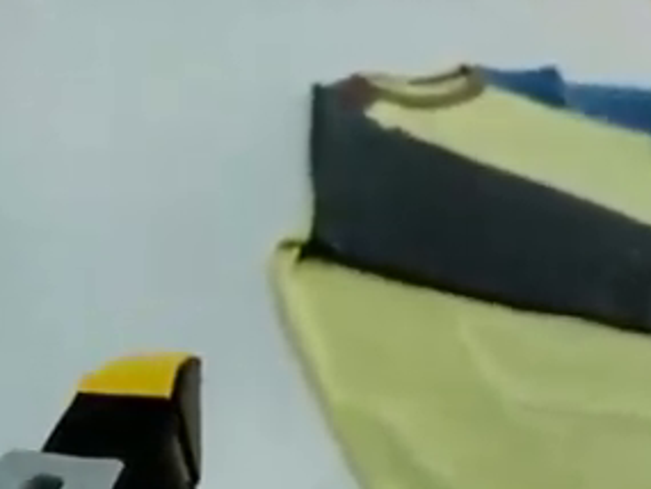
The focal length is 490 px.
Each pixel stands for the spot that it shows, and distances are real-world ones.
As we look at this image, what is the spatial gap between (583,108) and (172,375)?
45.0cm

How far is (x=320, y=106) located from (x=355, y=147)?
0.192 ft

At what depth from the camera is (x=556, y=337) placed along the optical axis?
231 mm

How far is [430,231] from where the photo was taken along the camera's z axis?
0.941 feet

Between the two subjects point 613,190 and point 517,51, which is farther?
point 517,51

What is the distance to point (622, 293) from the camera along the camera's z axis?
24.5cm

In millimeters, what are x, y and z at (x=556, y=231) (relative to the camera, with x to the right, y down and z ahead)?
(145, -5, 286)

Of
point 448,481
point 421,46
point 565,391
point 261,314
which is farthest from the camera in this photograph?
point 421,46

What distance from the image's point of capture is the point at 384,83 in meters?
0.43

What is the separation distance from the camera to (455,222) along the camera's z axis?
0.959ft

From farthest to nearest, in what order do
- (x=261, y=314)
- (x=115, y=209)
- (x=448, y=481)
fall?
(x=115, y=209), (x=261, y=314), (x=448, y=481)

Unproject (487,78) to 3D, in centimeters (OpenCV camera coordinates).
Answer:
(15.9, -16.4, 44.4)

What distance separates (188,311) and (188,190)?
0.10 m

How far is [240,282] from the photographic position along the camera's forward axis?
0.873 ft

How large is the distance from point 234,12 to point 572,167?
0.47m

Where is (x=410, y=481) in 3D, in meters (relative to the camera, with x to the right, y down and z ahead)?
(0.029, 0.099, 0.185)

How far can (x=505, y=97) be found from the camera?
42.0 centimetres

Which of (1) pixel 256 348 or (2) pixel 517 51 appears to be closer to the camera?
(1) pixel 256 348

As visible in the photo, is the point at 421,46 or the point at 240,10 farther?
the point at 240,10

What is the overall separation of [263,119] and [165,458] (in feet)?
1.10

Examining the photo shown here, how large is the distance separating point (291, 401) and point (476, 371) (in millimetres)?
87

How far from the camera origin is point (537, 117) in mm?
393

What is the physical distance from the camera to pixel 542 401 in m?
0.21
